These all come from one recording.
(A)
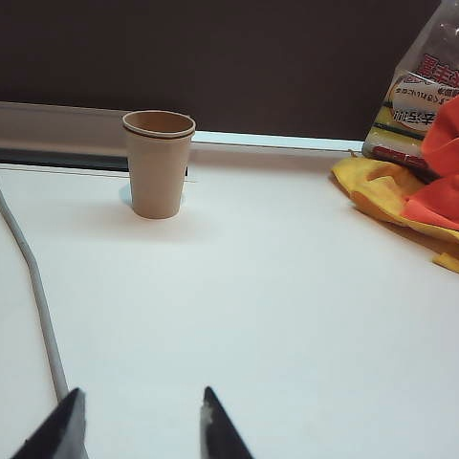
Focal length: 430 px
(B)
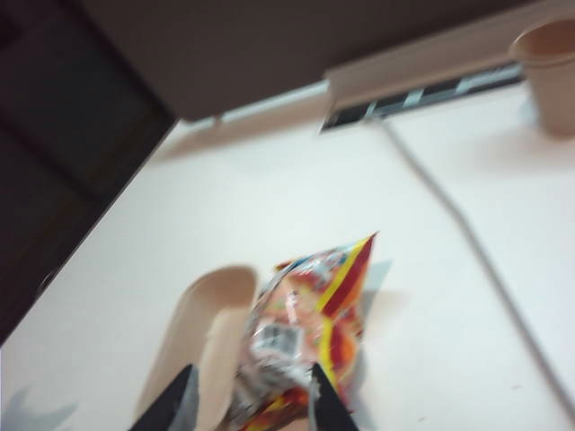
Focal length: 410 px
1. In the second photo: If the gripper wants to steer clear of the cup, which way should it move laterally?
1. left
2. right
1.
